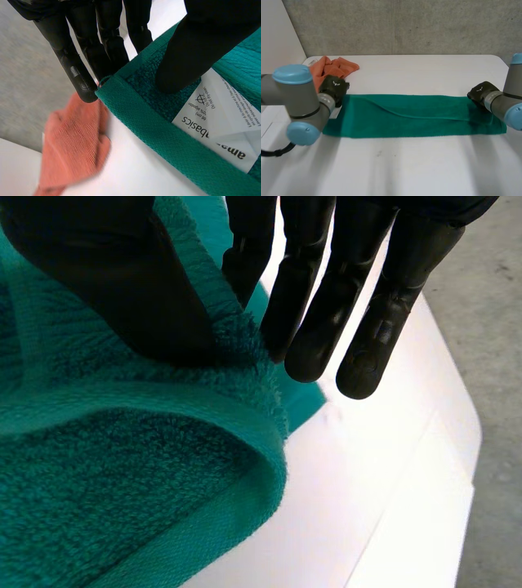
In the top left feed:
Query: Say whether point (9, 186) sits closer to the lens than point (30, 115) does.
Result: yes
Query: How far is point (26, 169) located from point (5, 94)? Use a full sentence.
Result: Measured in 3D, the distance from point (26, 169) to point (5, 94) is 24.3 cm.
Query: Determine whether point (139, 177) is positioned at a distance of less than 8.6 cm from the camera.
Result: no
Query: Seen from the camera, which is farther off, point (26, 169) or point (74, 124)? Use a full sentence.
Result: Ranking point (26, 169) and point (74, 124) by depth, the farther comes out as point (26, 169).
